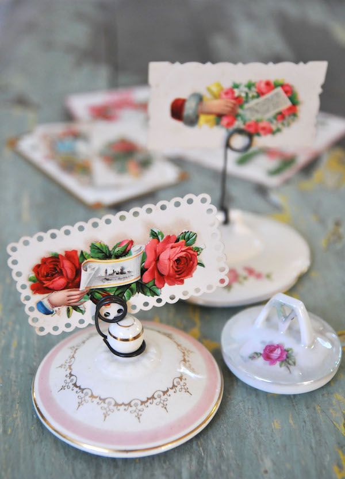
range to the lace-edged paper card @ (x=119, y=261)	35.3 cm
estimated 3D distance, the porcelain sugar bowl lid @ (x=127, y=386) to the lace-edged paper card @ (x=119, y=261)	5.4 cm
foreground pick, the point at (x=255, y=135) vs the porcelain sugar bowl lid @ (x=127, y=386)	The porcelain sugar bowl lid @ (x=127, y=386)
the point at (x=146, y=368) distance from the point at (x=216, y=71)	16.2 cm
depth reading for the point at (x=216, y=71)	42.8 cm
